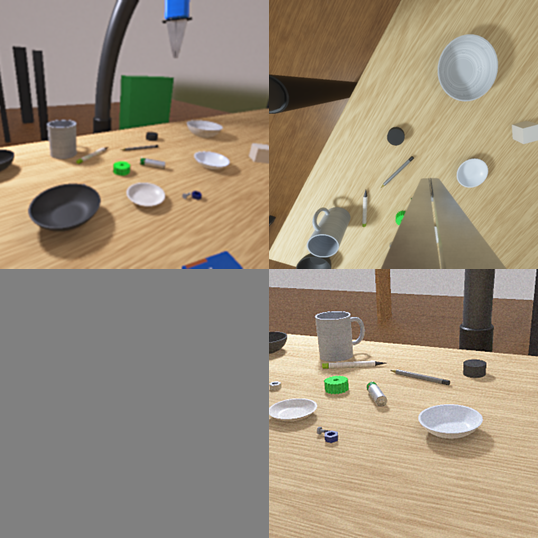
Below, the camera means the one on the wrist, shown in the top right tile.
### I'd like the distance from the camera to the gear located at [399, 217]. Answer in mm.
508 mm

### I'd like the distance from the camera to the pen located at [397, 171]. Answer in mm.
474 mm

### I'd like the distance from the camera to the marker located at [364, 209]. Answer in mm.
508 mm

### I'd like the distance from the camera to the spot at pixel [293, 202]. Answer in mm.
1388 mm

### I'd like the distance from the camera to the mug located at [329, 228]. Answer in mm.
449 mm

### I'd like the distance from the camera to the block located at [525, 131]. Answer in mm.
399 mm

